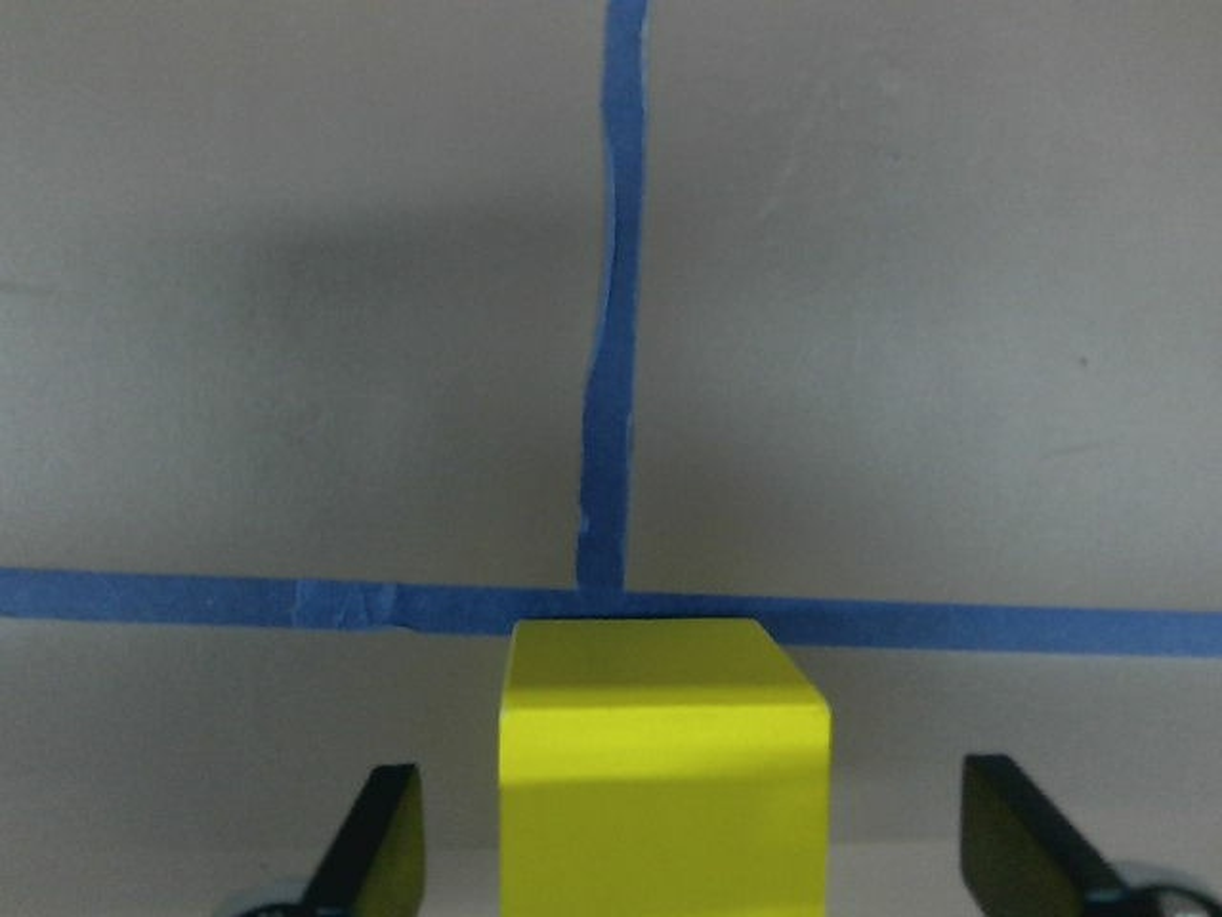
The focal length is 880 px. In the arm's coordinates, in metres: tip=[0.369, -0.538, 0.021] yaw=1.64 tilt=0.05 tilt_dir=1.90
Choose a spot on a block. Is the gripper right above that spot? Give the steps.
Block: pixel (659, 763)
Spot straight below the gripper: (684, 778)
Gap right in the image ≈ -0.006 m
Gap up in the image ≈ 0.014 m
Image right, in the arm's axes = (cos(yaw), sin(yaw)) = (cos(1.64), sin(1.64)) = (-0.069, 0.998)
Image up, in the arm's axes = (-sin(yaw), cos(yaw)) = (-0.998, -0.069)
Move = gap right · image right + gap up · image up = -0.006 · (-0.069, 0.998) + 0.014 · (-0.998, -0.069) = (-0.014, -0.007) m
Target = tip + move = (0.369, -0.538) + (-0.014, -0.007) = (0.355, -0.545) m
Length of the move = √((-0.014)² + (-0.007)²) = 0.016 m
Lined up (within 0.02 m)? 0.016 < 0.02, so yes
